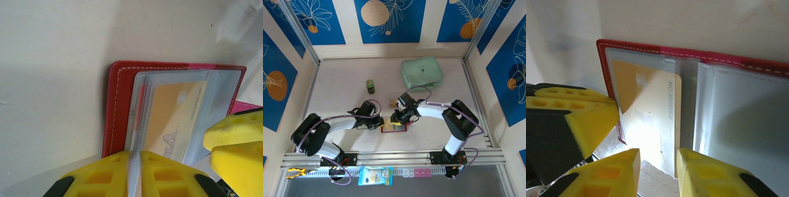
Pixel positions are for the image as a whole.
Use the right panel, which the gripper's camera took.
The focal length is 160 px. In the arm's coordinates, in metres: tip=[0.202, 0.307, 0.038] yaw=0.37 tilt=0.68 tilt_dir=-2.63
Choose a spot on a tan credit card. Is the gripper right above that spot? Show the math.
Tan credit card: at (653, 126)
Where the gripper would land: (673, 141)
Error right in the picture ≈ -0.016 m
Error up in the picture ≈ 0.002 m
Picture right, in the arm's axes = (cos(yaw), sin(yaw)) = (cos(0.37), sin(0.37)) = (0.932, 0.362)
Picture up, in the arm's axes = (-sin(yaw), cos(yaw)) = (-0.362, 0.932)
Move = error right × picture right + error up × picture up = -0.016 × (0.932, 0.362) + 0.002 × (-0.362, 0.932) = (-0.016, -0.004) m
Goal = tip + move = (0.202, 0.307) + (-0.016, -0.004) = (0.186, 0.303) m
Length of the move = √((-0.016)² + (-0.004)²) = 0.016 m
Lined up (within 0.02 m)? 0.016 < 0.02, so yes
